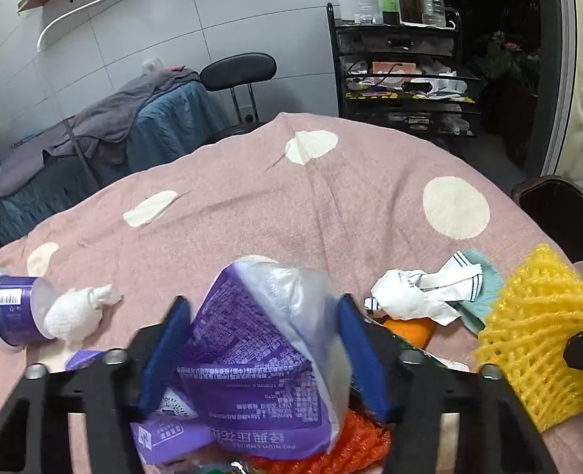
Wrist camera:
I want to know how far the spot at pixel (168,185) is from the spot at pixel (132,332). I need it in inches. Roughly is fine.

8

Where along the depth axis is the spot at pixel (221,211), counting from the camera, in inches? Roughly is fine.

11

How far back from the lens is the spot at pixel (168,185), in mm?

331

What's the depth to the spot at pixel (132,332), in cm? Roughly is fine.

20

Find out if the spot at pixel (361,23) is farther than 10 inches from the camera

Yes.

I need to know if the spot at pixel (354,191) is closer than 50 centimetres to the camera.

Yes.

